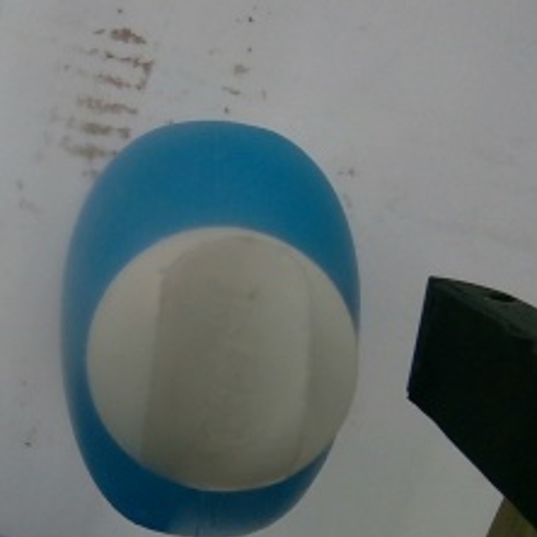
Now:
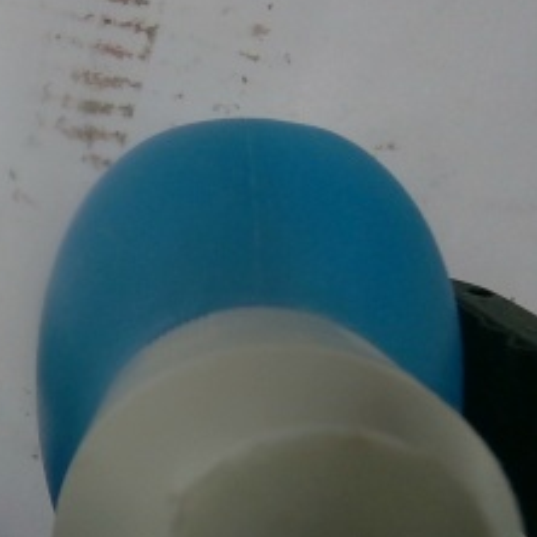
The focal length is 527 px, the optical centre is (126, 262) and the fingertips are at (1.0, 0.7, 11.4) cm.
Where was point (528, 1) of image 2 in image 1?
[467, 55]
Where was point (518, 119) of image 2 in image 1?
[459, 153]
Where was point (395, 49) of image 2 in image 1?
[355, 90]
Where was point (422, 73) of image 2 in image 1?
[377, 111]
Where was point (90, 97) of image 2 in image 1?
[92, 120]
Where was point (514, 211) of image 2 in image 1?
[455, 232]
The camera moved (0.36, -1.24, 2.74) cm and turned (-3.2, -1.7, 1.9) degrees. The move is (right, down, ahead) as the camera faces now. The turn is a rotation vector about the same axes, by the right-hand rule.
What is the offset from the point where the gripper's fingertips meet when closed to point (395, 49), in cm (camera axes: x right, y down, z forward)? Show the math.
In image 1: (355, 90)
Lens distortion: small
Corrected for the turn = (355, 90) rotated by (3.2, 1.7, -1.9) degrees = (372, 46)
Disparity in x = 372 − 395 = -23 px
Pixels from centre = 372 − 126 = 246 px
Depth = (focal length × move right − pixels from centre × move ahead) ÷ disparity = (527 × 0.36 − 246 × 2.74) ÷ (-23) = (189.72 − 674.04) ÷ (-23) = -484.32 ÷ (-23) = 21.1 cm
Right of the camera = (x − centre x) × depth ÷ focal length = (395 − 126) × 21.1 ÷ 527 = 10.8 cm
Down from the camera = (y − centre y) × depth ÷ focal length = (49 − 262) × 21.1 ÷ 527 = -8.5 cm
From the fingertips = (right, down, depth) − fingertips = (10.8, -8.5, 21.1) − (1.0, 0.7, 11.4) = (9.8, -9.2, 9.7) cm
Between the fingers? no
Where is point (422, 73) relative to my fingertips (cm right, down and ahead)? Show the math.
In image 1: (377, 111)
Lens distortion: small
Corrected for the turn = (377, 111) rotated by (3.2, 1.7, -1.9) degrees = (395, 67)
Disparity in x = 395 − 422 = -27 px
Pixels from centre = 395 − 126 = 269 px
Depth = (focal length × move right − pixels from centre × move ahead) ÷ disparity = (527 × 0.36 − 269 × 2.74) ÷ (-27) = (189.72 − 737.06) ÷ (-27) = -547.34 ÷ (-27) = 20.3 cm
Right of the camera = (x − centre x) × depth ÷ focal length = (422 − 126) × 20.3 ÷ 527 = 11.4 cm
Down from the camera = (y − centre y) × depth ÷ focal length = (73 − 262) × 20.3 ÷ 527 = -7.3 cm
From the fingertips = (right, down, depth) − fingertips = (11.4, -7.3, 20.3) − (1.0, 0.7, 11.4) = (10.4, -8.0, 8.9) cm
Between the fingers? no
